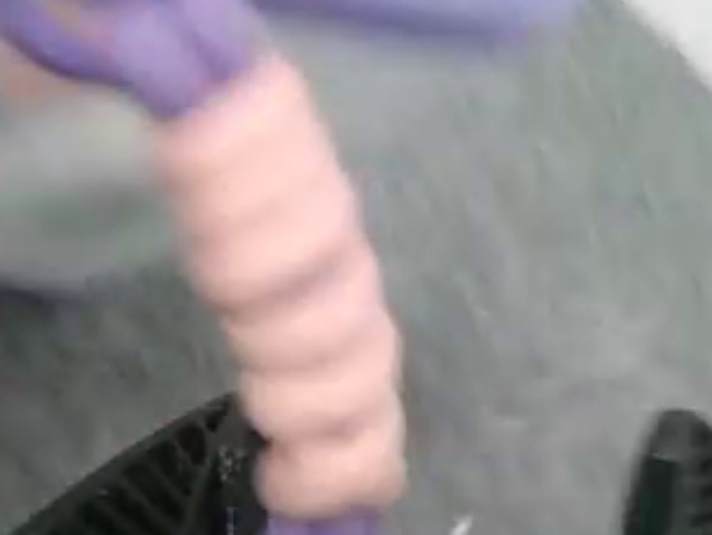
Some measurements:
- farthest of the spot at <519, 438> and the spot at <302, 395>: spot at <519, 438>
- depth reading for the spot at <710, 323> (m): 0.41
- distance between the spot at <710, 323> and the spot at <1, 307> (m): 0.27
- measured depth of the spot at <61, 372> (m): 0.28
